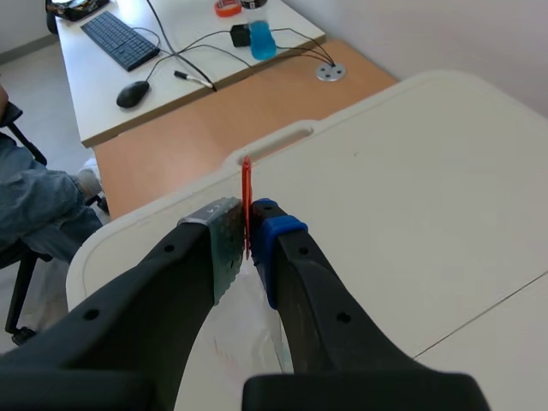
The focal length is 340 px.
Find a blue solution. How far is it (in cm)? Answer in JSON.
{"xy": [263, 44], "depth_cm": 87.7}
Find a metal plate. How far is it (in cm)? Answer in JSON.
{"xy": [328, 73], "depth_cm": 82.6}
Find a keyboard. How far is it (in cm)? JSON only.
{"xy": [122, 43], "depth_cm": 102.1}
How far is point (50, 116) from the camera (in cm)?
207.4
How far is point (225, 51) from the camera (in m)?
0.93
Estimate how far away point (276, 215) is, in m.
0.11
